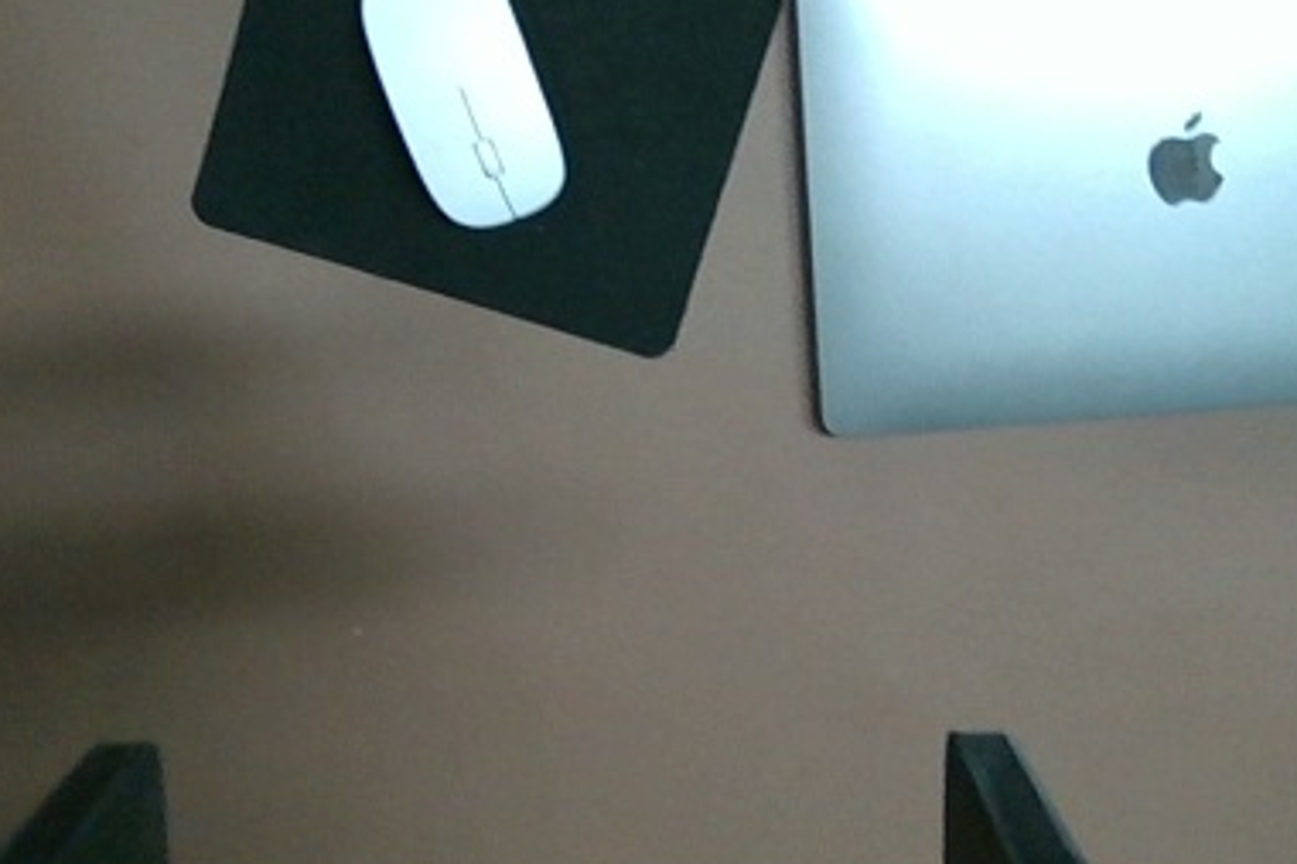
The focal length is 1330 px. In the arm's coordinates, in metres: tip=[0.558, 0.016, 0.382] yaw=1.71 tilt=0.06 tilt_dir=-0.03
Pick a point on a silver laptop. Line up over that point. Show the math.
Silver laptop: at (1155, 151)
Spot straight below the gripper: (631, 279)
Gap right in the image: about 0.213 m
Gap up in the image: about 0.049 m
Image right, in the arm's axes = (cos(yaw), sin(yaw)) = (cos(1.71), sin(1.71)) = (-0.139, 0.990)
Image up, in the arm's axes = (-sin(yaw), cos(yaw)) = (-0.990, -0.139)
Move = gap right * image right + gap up * image up = 0.213 * (-0.139, 0.990) + 0.049 * (-0.990, -0.139) = (-0.078, 0.204) m
Target = tip + move = (0.558, 0.016) + (-0.078, 0.204) = (0.480, 0.220) m
Distance to move = sqrt((-0.078)^2 + 0.204^2) = 0.218 m
Already lined up (within 0.02 m)? 0.218 >= 0.02, so no
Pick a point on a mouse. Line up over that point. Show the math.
Mouse: at (448, 49)
Spot straight below the gripper: (631, 279)
Gap right in the image: about -0.068 m
Gap up in the image: about 0.095 m
Image right, in the arm's axes = (cos(yaw), sin(yaw)) = (cos(1.71), sin(1.71)) = (-0.139, 0.990)
Image up, in the arm's axes = (-sin(yaw), cos(yaw)) = (-0.990, -0.139)
Move = gap right * image right + gap up * image up = -0.068 * (-0.139, 0.990) + 0.095 * (-0.990, -0.139) = (-0.085, -0.081) m
Target = tip + move = (0.558, 0.016) + (-0.085, -0.081) = (0.473, -0.065) m
Distance to move = sqrt((-0.085)^2 + (-0.081)^2) = 0.117 m
Already lined up (within 0.02 m)? 0.117 >= 0.02, so no
